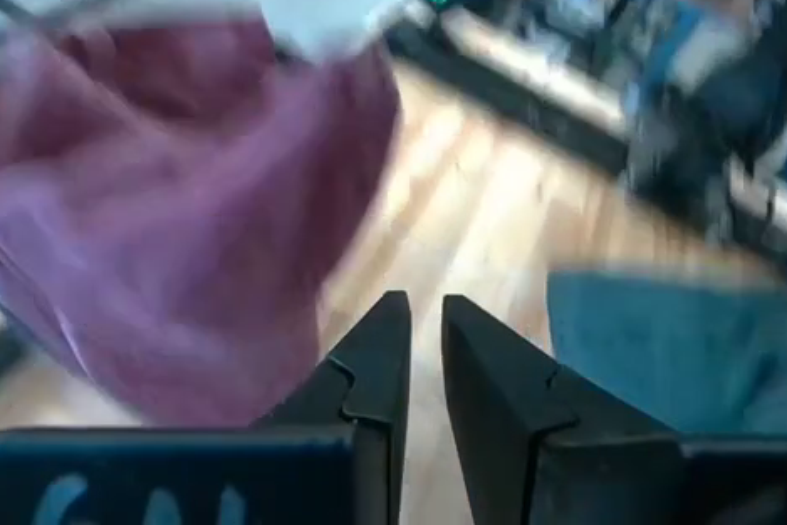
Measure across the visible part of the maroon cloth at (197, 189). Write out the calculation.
True span ≈ 15.8 cm
Endpoints: (1, 57), (325, 276)
Apparent span = √((325 - 1)² + (276 - 57)²) = 391 px
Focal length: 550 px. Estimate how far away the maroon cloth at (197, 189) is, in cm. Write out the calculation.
Depth = focal length × true span / apparent span = 550 × 15.8 / 391 = 22.2 cm
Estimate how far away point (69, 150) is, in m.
0.219
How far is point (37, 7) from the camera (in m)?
1.805
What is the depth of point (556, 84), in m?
0.684
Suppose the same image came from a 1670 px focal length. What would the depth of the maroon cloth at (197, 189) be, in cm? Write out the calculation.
Depth = focal length × true span / apparent span = 1670 × 15.8 / 391 = 67.5 cm
